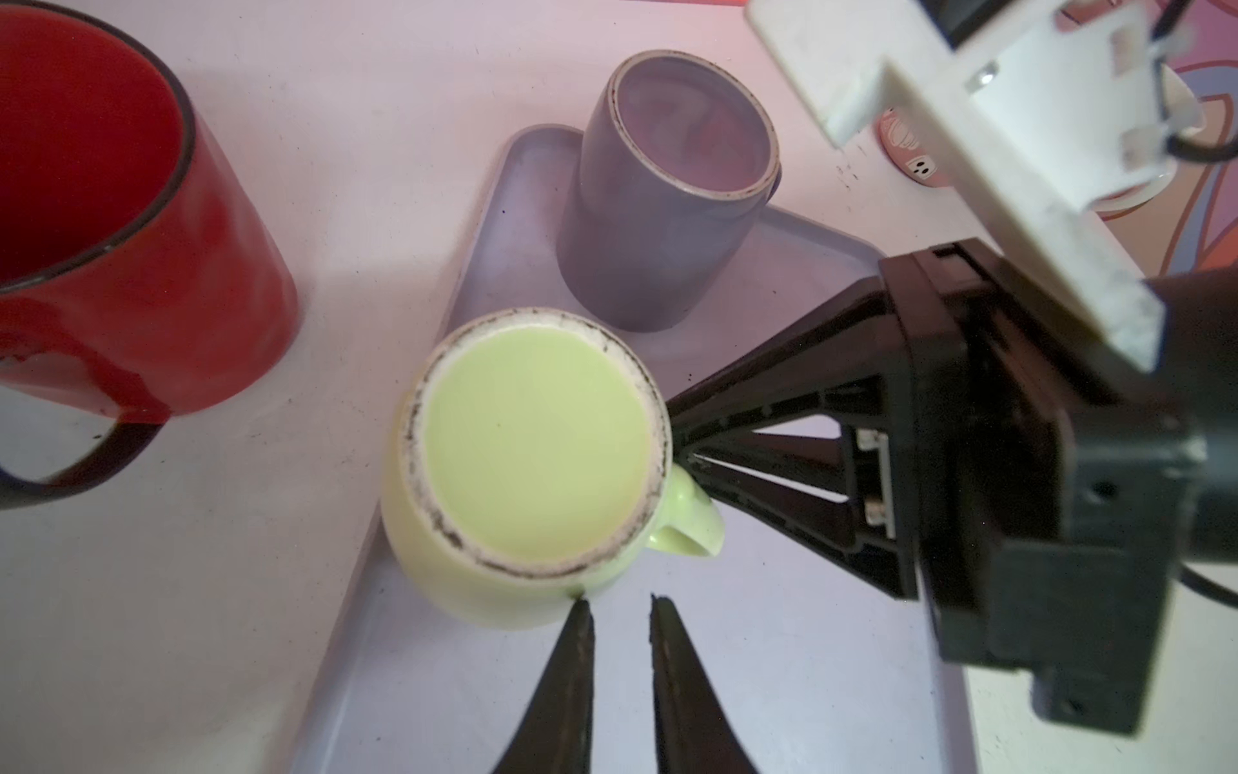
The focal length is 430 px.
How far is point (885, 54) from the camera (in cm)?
7.3
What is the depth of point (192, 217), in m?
0.116
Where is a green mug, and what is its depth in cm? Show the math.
Location: (535, 482)
Endpoints: (383, 523), (665, 408)
Size in pixels = sqrt((665 - 383)^2 + (523 - 408)^2) = 305 px
Real size ≈ 6.5 cm
Distance from the camera = focal length * real size / size in pixels = 430 * 6.5 / 305 = 9.2 cm
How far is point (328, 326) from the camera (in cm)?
19.1
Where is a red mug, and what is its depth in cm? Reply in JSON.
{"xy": [148, 294], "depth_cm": 11.4}
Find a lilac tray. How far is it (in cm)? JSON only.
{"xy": [840, 694], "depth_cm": 19.5}
